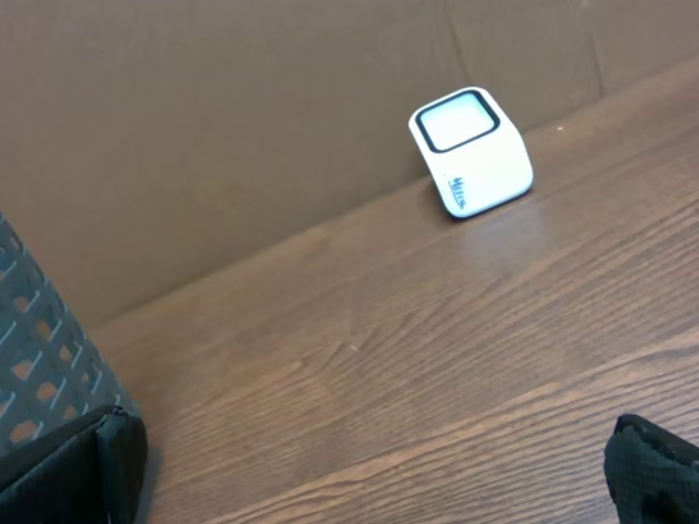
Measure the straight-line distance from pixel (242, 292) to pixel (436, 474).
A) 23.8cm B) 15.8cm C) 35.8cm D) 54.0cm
C
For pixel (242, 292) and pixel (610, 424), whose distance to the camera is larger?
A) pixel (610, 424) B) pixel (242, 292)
B
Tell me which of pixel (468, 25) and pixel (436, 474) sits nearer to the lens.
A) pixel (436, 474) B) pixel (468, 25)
A
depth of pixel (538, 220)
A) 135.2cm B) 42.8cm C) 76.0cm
B
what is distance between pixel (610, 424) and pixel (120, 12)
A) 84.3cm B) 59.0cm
B
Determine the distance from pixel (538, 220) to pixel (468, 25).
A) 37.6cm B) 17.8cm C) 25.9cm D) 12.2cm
C
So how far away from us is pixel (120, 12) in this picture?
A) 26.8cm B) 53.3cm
B
